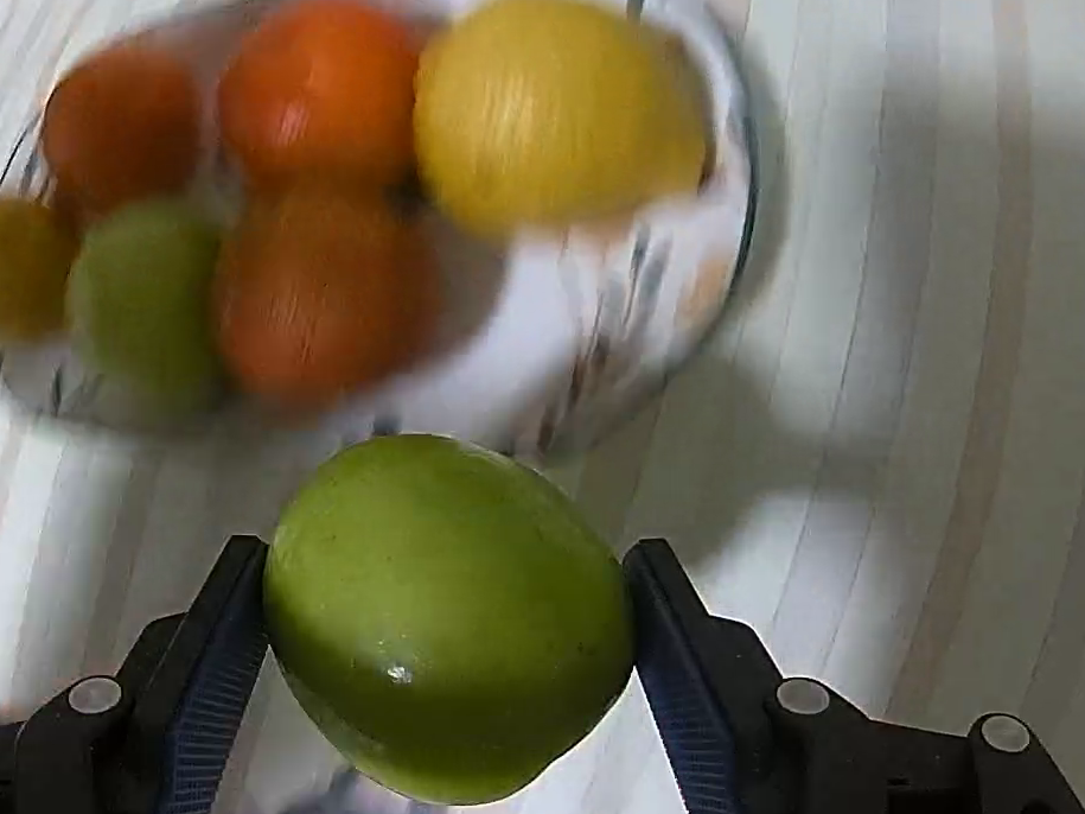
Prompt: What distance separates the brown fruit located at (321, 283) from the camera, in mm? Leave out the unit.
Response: 162

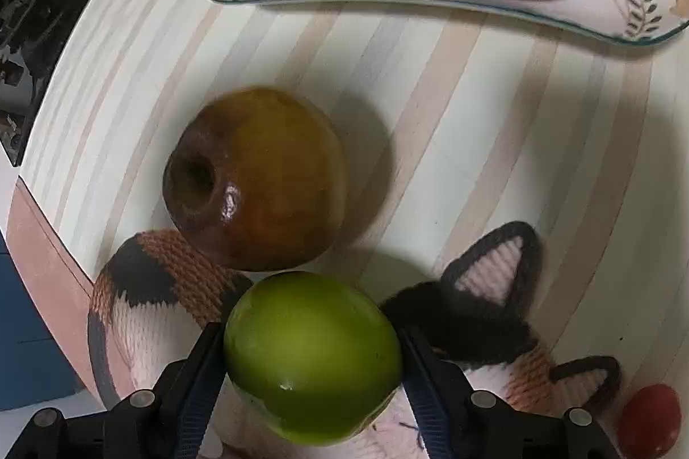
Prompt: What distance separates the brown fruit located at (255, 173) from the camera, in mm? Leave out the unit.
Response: 93

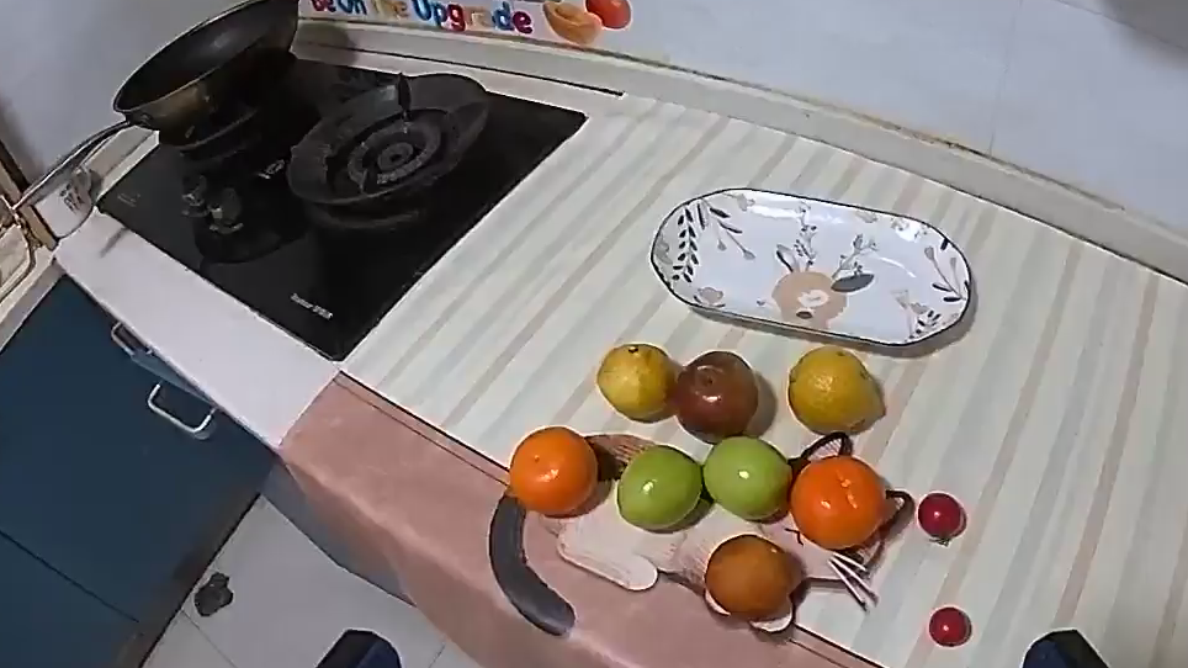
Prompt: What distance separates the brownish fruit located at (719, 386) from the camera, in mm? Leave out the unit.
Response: 538

